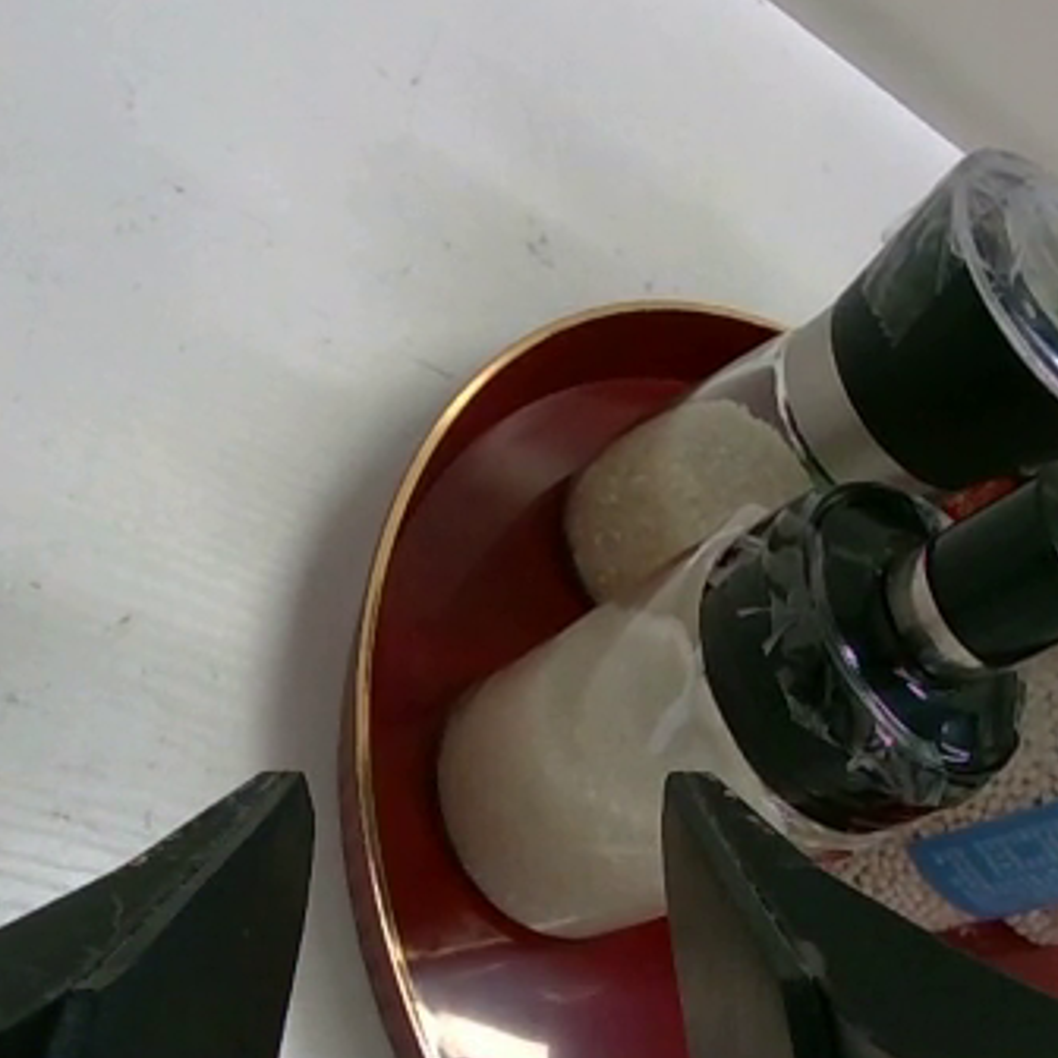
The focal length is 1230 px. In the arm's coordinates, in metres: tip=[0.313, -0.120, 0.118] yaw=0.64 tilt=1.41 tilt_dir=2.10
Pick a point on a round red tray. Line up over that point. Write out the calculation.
Round red tray: pixel (540, 1046)
Spot straight below the gripper: (165, 974)
Gap right in the picture: about 0.083 m
Gap up in the picture: about -0.004 m
Picture right, in the arm's axes = (cos(yaw), sin(yaw)) = (cos(0.64), sin(0.64)) = (0.802, 0.597)
Picture up, in the arm's axes = (-sin(yaw), cos(yaw)) = (-0.597, 0.802)
Move = gap right * picture right + gap up * picture up = 0.083 * (0.802, 0.597) + (-0.004) * (-0.597, 0.802) = (0.069, 0.046) m
Target = tip + move = (0.313, -0.120) + (0.069, 0.046) = (0.382, -0.074) m
Length of the move = sqrt(0.069^2 + 0.046^2) = 0.083 m
Lined up before moving (within 0.02 m)? 0.083 >= 0.02, so no
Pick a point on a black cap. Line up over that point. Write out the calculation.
Black cap: pixel (1043, 565)
Spot straight below the gripper: (165, 974)
Gap right in the picture: about 0.069 m
Gap up in the picture: about 0.039 m
Picture right, in the arm's axes = (cos(yaw), sin(yaw)) = (cos(0.64), sin(0.64)) = (0.802, 0.597)
Picture up, in the arm's axes = (-sin(yaw), cos(yaw)) = (-0.597, 0.802)
Move = gap right * picture right + gap up * picture up = 0.069 * (0.802, 0.597) + 0.039 * (-0.597, 0.802) = (0.032, 0.072) m
Target = tip + move = (0.313, -0.120) + (0.032, 0.072) = (0.345, -0.048) m
Length of the move = sqrt(0.032^2 + 0.072^2) = 0.079 m
Lined up before moving (within 0.02 m)? 0.079 >= 0.02, so no
